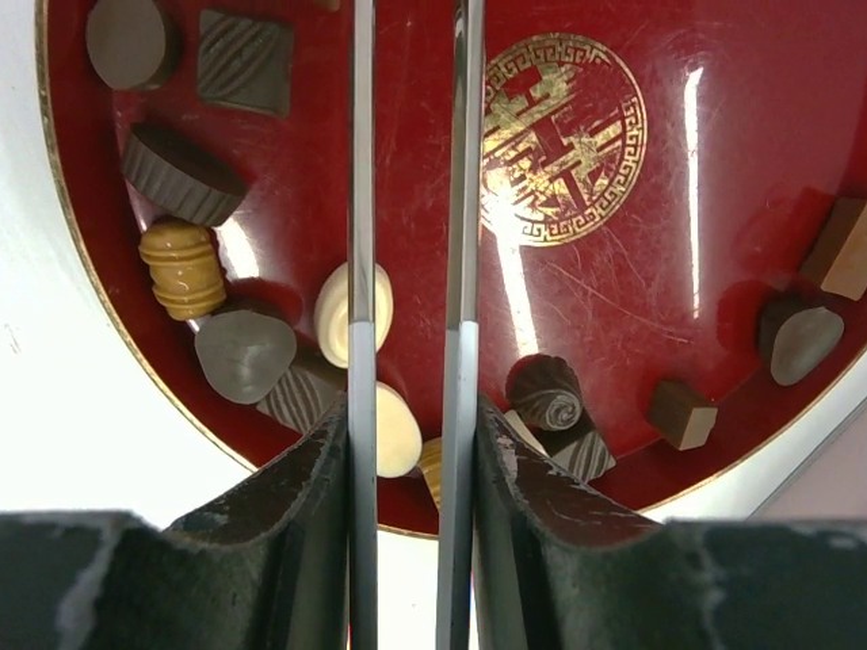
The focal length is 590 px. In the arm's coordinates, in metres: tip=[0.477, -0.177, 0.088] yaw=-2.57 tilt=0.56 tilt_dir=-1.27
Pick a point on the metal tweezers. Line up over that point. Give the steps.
Metal tweezers: pixel (461, 352)
Going straight down, the gripper lands at: (413, 400)
Offset right in the picture ≈ 0.005 m
Offset up in the picture ≈ 0.026 m
Picture right, in the arm's axes = (cos(yaw), sin(yaw)) = (cos(-2.57), sin(-2.57)) = (-0.841, -0.541)
Picture up, in the arm's axes = (-sin(yaw), cos(yaw)) = (0.541, -0.841)
Move = offset right * picture right + offset up * picture up = 0.005 * (-0.841, -0.541) + 0.026 * (0.541, -0.841) = (0.010, -0.025) m
New position = tip + move = (0.477, -0.177) + (0.010, -0.025) = (0.487, -0.202) m
Distance to move = sqrt(0.010^2 + (-0.025)^2) = 0.027 m
Already lined up (within 0.02 m)? 0.027 >= 0.02, so no
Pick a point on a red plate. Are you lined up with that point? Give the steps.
Red plate: pixel (768, 104)
Going straight down, the gripper lands at: (413, 400)
Offset right in the picture ≈ 0.141 m
Offset up in the picture ≈ 0.072 m
Picture right, in the arm's axes = (cos(yaw), sin(yaw)) = (cos(-2.57), sin(-2.57)) = (-0.841, -0.541)
Picture up, in the arm's axes = (-sin(yaw), cos(yaw)) = (0.541, -0.841)
Move = offset right * picture right + offset up * picture up = 0.141 * (-0.841, -0.541) + 0.072 * (0.541, -0.841) = (-0.080, -0.137) m
New position = tip + move = (0.477, -0.177) + (-0.080, -0.137) = (0.397, -0.314) m
Distance to move = sqrt((-0.080)^2 + (-0.137)^2) = 0.159 m
Lined up (within 0.02 m)? 0.159 >= 0.02, so no
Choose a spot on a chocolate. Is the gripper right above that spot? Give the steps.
Chocolate: pixel (174, 172)
Going straight down, the gripper lands at: (413, 400)
Offset right in the picture ≈ -0.060 m
Offset up in the picture ≈ 0.054 m
Picture right, in the arm's axes = (cos(yaw), sin(yaw)) = (cos(-2.57), sin(-2.57)) = (-0.841, -0.541)
Picture up, in the arm's axes = (-sin(yaw), cos(yaw)) = (0.541, -0.841)
Move = offset right * picture right + offset up * picture up = -0.060 * (-0.841, -0.541) + 0.054 * (0.541, -0.841) = (0.080, -0.013) m
New position = tip + move = (0.477, -0.177) + (0.080, -0.013) = (0.557, -0.190) m
Distance to move = sqrt(0.080^2 + (-0.013)^2) = 0.081 m
Lined up (within 0.02 m)? 0.081 >= 0.02, so no
